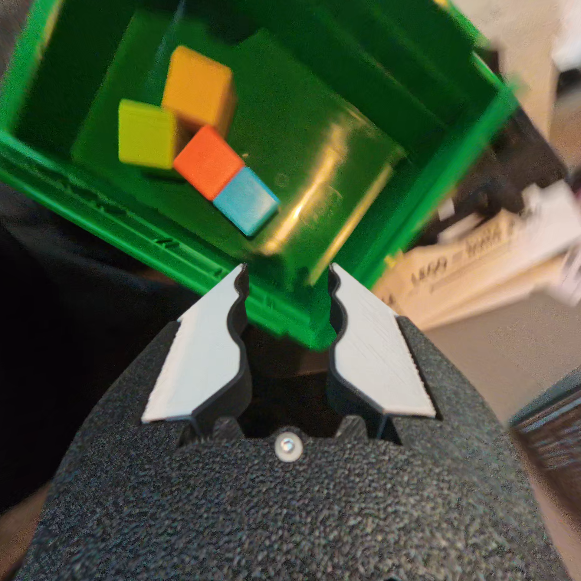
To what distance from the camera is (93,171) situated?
228 millimetres

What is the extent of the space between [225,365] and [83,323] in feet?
0.88

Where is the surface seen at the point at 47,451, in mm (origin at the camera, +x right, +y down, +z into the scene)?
(-197, 130, 197)

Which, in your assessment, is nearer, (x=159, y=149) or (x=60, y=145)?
(x=159, y=149)

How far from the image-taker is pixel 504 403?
12.72 inches

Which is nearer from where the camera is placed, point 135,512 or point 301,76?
point 135,512

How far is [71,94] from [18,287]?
0.16m

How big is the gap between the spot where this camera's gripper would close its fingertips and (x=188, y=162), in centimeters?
12.7

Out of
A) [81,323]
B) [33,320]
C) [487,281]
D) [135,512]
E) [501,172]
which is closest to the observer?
[135,512]

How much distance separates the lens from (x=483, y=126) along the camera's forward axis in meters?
0.15

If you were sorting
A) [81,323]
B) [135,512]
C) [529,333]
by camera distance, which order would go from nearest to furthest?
[135,512] → [81,323] → [529,333]

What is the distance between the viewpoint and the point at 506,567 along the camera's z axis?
0.04 meters

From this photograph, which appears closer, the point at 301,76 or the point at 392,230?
the point at 392,230

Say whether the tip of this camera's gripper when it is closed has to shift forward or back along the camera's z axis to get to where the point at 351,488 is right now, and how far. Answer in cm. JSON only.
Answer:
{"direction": "back", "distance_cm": 10.7}

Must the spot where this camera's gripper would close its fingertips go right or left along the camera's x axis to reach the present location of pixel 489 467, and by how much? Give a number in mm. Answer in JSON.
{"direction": "right", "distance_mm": 43}

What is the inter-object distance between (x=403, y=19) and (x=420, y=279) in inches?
8.50

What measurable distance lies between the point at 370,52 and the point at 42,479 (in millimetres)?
410

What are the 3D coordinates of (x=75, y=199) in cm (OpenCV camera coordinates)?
(-14.3, -6.1, 16.3)

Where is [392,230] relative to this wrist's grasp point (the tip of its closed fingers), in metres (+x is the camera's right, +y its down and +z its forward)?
(0.075, -0.030, 0.024)

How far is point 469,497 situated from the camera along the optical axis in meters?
0.04

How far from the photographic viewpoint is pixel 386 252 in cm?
16.6

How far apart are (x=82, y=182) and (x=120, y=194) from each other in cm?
3.4

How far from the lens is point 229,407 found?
0.227 ft

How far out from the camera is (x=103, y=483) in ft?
0.16

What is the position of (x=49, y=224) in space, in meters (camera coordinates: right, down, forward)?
(-0.324, -0.088, 0.327)

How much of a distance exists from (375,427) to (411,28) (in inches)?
8.37

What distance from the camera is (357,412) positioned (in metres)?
0.07
